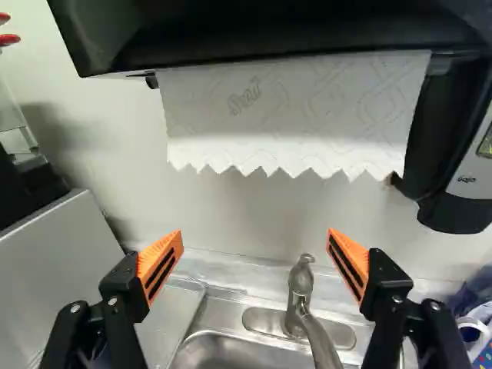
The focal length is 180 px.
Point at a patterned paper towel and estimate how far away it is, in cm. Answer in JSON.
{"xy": [327, 114], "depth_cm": 14.1}
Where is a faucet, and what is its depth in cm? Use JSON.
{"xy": [317, 334], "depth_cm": 26.2}
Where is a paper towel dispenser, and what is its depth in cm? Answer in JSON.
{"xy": [458, 138], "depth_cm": 20.5}
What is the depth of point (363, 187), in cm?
34.8
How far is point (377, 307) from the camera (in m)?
0.108
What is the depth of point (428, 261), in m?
0.400
